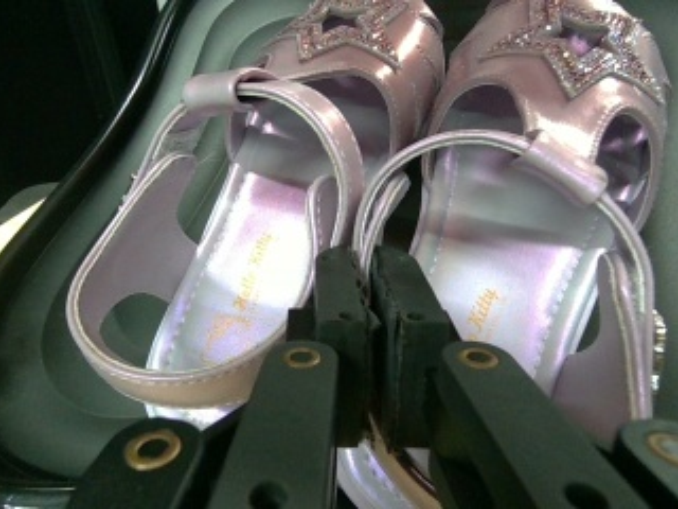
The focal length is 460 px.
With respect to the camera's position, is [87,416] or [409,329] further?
[87,416]

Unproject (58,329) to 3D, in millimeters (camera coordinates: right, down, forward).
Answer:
(-109, 29, 174)

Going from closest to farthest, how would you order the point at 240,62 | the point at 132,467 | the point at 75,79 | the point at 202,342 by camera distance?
the point at 132,467, the point at 202,342, the point at 240,62, the point at 75,79

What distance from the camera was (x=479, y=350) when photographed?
73mm

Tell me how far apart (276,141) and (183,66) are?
0.312ft

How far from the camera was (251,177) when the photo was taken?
166mm

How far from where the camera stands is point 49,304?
0.177 meters

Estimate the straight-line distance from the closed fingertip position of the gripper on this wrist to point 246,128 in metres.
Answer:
0.086

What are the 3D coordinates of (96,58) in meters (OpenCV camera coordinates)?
(-0.533, -0.430, 0.983)

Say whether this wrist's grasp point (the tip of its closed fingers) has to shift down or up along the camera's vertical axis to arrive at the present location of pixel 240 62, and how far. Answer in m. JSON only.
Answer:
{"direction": "up", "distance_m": 0.100}

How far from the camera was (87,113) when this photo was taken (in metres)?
1.039

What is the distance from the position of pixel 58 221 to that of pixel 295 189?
10.4 centimetres

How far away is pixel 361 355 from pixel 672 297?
0.109m

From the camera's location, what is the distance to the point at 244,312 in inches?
5.71

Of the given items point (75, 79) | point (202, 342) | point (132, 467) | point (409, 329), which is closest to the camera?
point (132, 467)

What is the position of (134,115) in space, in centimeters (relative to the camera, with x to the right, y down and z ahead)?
(-9.4, -6.4, 20.6)

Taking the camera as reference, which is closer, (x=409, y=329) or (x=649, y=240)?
(x=409, y=329)

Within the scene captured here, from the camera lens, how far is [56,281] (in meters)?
0.180

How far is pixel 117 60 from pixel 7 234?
728 mm

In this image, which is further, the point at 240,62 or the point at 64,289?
the point at 240,62

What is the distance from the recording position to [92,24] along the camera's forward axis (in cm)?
94.4

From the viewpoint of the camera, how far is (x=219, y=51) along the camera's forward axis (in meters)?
0.227

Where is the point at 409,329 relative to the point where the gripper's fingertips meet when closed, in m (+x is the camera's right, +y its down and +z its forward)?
(0.008, 0.006, -0.034)

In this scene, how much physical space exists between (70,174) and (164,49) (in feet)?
0.264

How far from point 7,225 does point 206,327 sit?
1.313ft

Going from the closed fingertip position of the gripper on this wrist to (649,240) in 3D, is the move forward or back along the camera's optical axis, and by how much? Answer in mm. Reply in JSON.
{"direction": "forward", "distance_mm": 35}

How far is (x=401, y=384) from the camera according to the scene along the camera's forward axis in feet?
0.262
